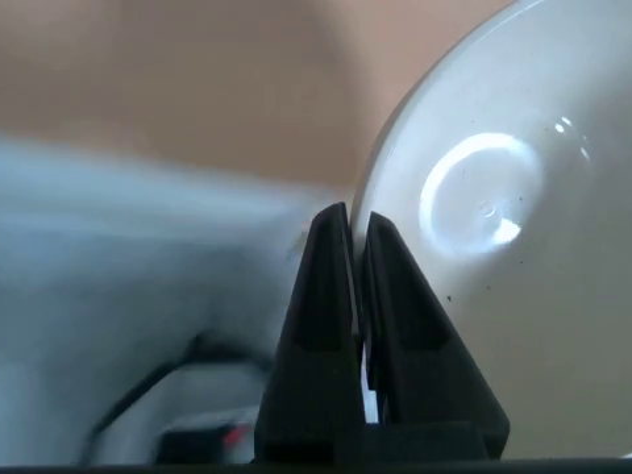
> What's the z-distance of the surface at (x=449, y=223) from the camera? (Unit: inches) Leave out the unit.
6.1
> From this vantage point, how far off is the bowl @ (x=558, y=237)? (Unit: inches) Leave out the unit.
6.3
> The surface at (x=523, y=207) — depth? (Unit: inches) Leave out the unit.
6.3
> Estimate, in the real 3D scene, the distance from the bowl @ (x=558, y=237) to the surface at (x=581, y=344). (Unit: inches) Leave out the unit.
1.6
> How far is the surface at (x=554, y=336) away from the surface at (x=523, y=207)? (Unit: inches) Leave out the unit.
2.0
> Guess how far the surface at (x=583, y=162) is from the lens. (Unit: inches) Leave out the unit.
6.1
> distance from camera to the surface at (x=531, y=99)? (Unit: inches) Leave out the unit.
5.6
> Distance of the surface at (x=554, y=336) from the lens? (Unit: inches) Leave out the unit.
6.2
